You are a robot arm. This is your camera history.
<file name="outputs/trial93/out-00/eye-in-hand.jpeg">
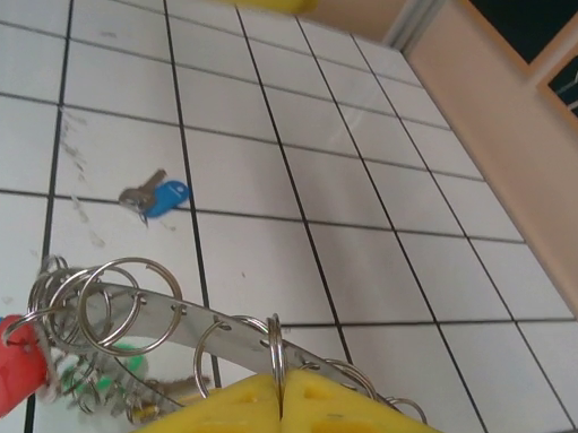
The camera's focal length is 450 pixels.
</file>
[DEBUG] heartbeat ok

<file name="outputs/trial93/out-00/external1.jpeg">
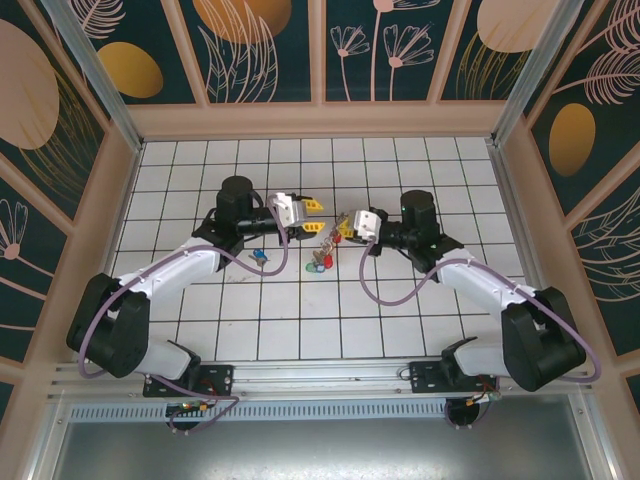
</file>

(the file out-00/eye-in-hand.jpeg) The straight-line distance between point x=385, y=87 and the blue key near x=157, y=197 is 424 millimeters.
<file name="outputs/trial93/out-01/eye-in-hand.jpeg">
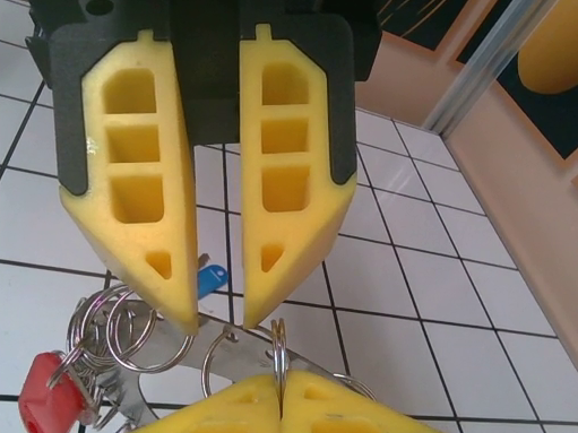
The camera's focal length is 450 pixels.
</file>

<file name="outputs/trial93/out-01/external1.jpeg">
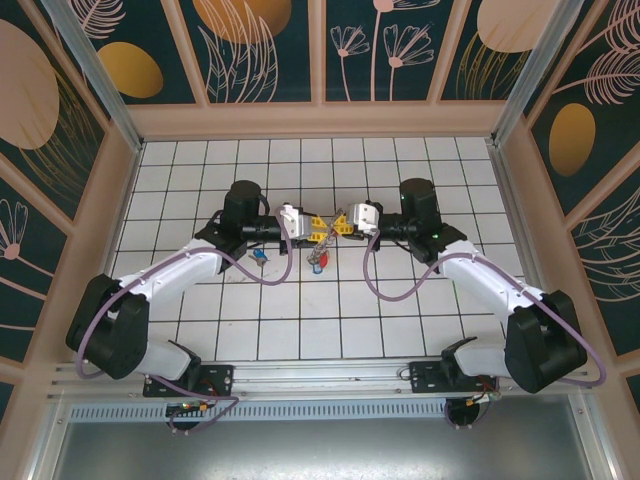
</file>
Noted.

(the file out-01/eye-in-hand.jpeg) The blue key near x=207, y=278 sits 376 millimeters from the camera.
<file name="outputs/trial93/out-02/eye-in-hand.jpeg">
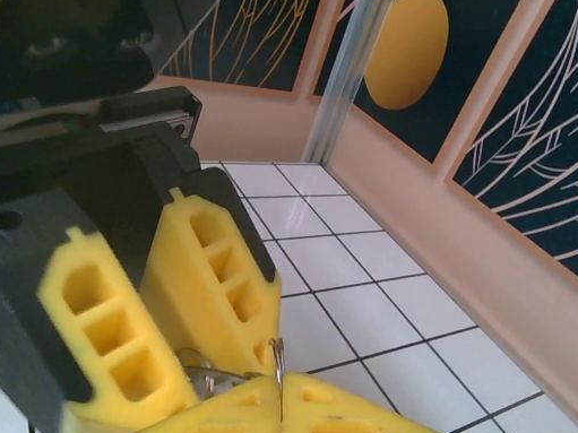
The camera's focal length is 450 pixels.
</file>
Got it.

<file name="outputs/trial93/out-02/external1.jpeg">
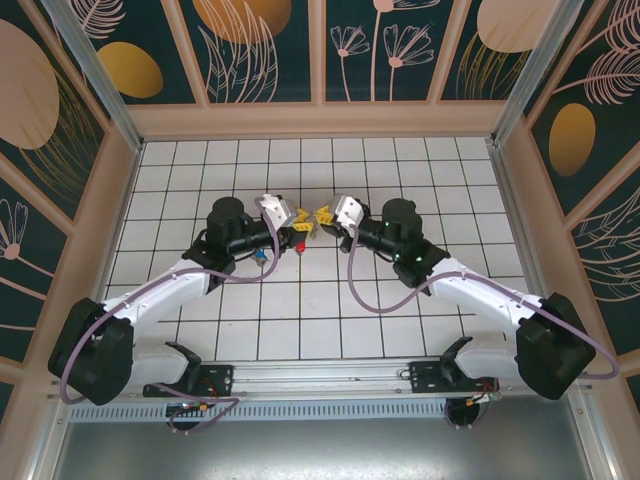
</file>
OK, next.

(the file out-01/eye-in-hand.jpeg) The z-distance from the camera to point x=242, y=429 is 68 millimeters.
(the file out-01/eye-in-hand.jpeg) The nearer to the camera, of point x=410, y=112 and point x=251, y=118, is point x=251, y=118.
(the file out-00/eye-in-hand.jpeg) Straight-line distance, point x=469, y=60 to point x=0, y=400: 734 millimeters.
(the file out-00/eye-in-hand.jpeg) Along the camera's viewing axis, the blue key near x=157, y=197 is 338 millimeters out.
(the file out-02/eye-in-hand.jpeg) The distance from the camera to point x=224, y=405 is 74 millimeters.
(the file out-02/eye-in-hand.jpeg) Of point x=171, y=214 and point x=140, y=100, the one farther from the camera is point x=140, y=100.
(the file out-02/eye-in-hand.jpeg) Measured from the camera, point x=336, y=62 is 792 millimeters away.
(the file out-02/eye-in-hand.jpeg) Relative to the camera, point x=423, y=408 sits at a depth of 430 millimeters.
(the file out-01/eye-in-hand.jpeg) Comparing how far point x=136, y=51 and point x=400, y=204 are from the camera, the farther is point x=400, y=204.
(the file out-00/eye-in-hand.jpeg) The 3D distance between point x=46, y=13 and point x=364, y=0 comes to 504 millimeters.
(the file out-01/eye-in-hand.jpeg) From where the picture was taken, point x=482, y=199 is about 702 millimeters away.
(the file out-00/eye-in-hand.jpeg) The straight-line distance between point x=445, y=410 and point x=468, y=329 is 91 millimeters.
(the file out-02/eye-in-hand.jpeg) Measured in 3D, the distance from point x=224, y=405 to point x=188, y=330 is 59 millimeters.
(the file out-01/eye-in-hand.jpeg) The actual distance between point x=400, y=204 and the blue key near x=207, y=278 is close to 312 millimeters.
